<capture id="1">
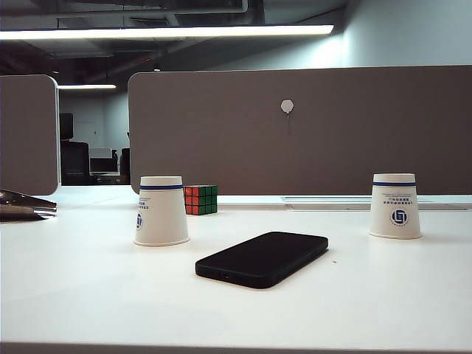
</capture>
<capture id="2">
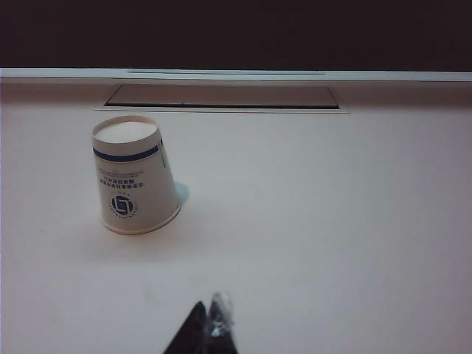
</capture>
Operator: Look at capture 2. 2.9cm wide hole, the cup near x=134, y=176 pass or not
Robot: no
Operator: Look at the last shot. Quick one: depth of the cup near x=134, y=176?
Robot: about 27.7cm
